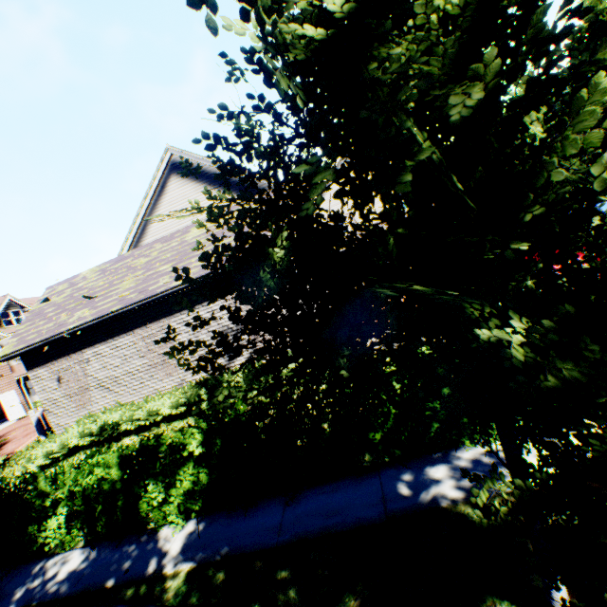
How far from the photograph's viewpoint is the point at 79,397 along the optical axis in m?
10.4

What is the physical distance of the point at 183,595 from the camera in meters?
4.43

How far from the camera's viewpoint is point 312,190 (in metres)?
1.39

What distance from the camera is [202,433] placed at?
579 cm

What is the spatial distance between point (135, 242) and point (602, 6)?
1003 inches

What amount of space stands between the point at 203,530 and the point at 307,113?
22.4 feet

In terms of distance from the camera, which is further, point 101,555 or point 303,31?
point 101,555

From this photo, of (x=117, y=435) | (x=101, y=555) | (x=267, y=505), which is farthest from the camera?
(x=117, y=435)

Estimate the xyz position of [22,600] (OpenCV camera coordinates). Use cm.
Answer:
(-518, 548, 559)

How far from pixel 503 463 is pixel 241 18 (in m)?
3.71

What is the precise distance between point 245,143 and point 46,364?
12.3m

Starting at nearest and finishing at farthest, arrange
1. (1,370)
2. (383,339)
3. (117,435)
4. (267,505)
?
(383,339) → (267,505) → (117,435) → (1,370)

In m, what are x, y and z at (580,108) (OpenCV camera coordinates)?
(1.21, -0.85, 1.32)

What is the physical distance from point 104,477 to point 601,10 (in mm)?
9256

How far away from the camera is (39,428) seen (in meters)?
12.9

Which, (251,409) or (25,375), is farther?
(25,375)

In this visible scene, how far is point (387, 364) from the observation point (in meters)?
2.47

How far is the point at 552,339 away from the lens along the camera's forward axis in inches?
56.6

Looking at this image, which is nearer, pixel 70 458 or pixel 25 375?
pixel 70 458

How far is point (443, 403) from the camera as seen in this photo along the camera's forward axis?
85.0 inches

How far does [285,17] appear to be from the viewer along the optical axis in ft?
5.95

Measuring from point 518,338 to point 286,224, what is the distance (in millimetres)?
1566

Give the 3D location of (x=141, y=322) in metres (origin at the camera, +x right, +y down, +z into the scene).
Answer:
(-5.23, 0.63, 9.81)
